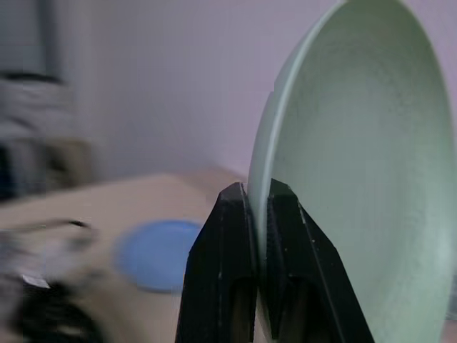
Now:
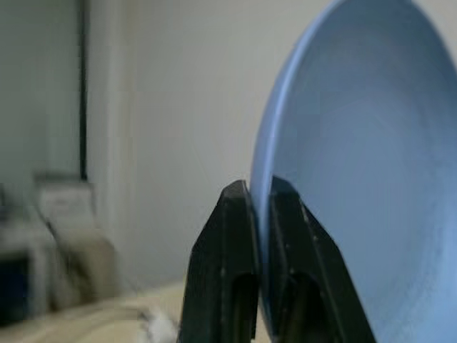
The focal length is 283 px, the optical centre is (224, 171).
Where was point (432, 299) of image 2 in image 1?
hidden
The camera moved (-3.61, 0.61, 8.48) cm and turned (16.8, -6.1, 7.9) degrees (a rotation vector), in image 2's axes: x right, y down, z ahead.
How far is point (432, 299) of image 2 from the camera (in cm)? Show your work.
Match in image 1: hidden, so can't triangulate
Depth ~ 15.3 cm
